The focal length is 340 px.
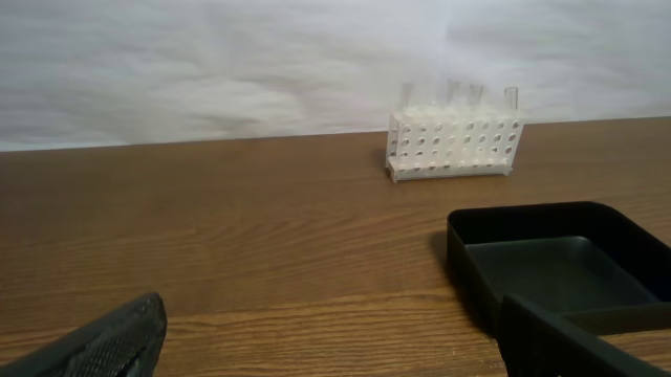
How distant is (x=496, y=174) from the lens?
1.659 feet

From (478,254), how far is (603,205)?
0.142 meters

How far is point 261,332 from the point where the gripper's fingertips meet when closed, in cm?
21.1

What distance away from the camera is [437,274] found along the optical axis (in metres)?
0.335

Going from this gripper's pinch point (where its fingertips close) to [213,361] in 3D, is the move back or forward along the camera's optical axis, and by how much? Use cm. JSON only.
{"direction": "forward", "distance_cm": 16.4}

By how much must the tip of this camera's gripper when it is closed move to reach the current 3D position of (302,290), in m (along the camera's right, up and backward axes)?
(-0.024, -0.059, -0.223)

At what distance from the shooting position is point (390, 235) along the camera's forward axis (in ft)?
1.277

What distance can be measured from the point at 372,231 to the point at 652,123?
2.283 feet

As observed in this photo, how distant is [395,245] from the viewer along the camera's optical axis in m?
0.373

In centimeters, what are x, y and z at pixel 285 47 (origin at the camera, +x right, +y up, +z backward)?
(-6.8, 22.9, -54.6)

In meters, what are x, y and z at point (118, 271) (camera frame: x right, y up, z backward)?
(-0.212, -0.083, -0.341)

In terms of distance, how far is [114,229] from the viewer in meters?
0.398

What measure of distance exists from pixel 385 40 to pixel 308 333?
47.4 cm

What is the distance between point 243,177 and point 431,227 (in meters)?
0.274

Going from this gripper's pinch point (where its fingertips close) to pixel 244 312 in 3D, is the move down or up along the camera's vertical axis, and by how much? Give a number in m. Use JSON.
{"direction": "down", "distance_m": 0.073}

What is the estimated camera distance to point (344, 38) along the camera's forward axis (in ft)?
1.802

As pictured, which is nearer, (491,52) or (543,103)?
(491,52)

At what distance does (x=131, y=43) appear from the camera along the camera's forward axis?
0.515m

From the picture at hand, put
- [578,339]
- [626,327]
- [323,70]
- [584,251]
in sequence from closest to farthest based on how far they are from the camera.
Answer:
[578,339], [626,327], [584,251], [323,70]

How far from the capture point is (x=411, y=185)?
47.8 cm

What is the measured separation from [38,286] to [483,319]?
1.362 feet

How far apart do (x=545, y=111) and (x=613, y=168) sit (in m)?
0.193

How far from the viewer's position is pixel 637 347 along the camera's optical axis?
0.268m

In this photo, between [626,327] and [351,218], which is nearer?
[626,327]

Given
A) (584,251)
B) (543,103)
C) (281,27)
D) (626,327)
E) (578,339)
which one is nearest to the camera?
(578,339)

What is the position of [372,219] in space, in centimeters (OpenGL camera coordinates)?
(5.4, -3.6, -41.3)
